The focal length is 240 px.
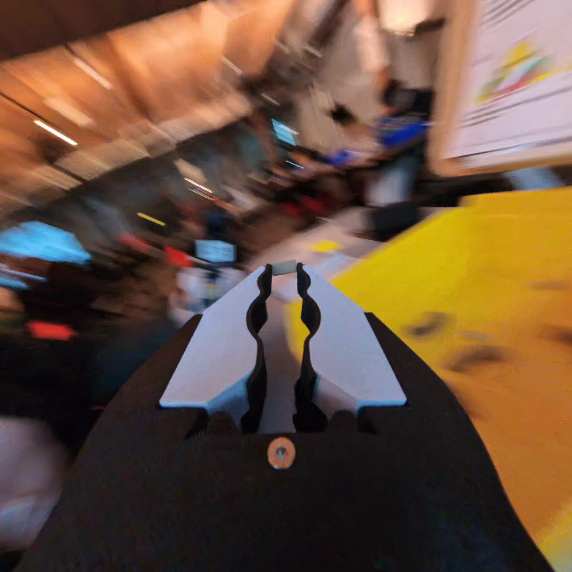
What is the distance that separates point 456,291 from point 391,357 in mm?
306

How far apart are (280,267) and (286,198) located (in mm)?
5041

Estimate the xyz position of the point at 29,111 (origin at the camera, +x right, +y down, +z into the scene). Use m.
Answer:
(-3.794, -2.583, 3.547)

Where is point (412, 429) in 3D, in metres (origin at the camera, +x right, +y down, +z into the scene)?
(0.031, 0.035, 0.058)

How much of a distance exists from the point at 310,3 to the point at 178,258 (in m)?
4.437

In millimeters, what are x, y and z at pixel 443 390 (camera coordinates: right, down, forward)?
(44, 29, 67)

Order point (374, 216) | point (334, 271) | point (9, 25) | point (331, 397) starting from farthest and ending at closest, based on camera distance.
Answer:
point (9, 25) → point (374, 216) → point (334, 271) → point (331, 397)

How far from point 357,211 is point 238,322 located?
2.725 feet

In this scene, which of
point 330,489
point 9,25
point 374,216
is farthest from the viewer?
point 9,25

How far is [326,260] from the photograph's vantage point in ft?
1.842

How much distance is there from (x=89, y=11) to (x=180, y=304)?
13.169 ft

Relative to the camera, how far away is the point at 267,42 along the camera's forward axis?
4221 mm

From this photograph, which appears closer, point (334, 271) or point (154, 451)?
point (154, 451)

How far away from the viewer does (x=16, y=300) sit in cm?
193.2

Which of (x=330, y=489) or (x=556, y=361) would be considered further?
(x=556, y=361)

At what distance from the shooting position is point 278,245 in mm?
3560

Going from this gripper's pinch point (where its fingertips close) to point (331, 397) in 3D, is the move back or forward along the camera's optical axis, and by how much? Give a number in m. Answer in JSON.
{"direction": "back", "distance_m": 0.085}

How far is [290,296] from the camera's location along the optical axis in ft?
1.593

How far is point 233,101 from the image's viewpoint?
493.1 cm

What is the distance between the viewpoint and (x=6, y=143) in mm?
3846

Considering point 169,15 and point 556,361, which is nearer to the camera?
point 556,361

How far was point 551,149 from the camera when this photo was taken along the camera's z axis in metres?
0.228

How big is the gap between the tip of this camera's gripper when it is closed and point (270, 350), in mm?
242

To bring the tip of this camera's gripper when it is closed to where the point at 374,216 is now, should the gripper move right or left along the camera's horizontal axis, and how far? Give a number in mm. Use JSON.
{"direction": "right", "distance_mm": 216}

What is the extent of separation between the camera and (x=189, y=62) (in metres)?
3.901

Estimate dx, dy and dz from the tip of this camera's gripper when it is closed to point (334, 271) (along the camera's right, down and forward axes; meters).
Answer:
(0.104, -0.018, 0.351)

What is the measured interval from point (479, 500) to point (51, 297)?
11.861 ft
